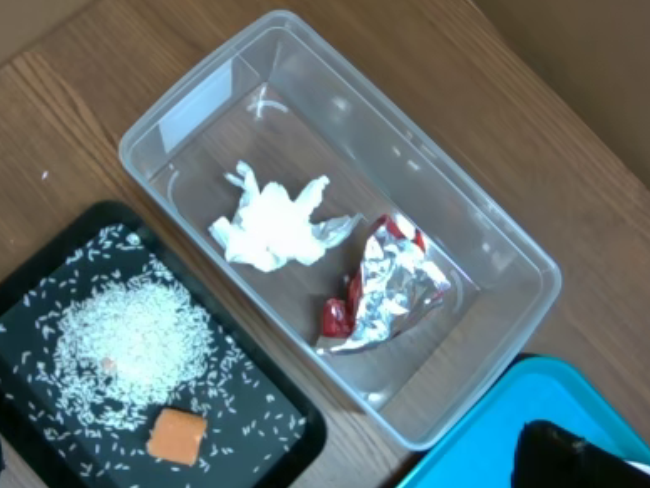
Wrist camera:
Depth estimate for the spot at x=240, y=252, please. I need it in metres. Close to 0.451 metres.
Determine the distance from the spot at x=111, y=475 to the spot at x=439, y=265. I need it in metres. It's about 0.340 metres.
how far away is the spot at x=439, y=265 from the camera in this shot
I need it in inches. Maybe 20.6 inches.
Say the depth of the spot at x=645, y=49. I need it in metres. About 0.512 metres.
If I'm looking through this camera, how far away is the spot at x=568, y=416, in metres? It's 0.521 metres away.
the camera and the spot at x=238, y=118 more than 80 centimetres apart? No.
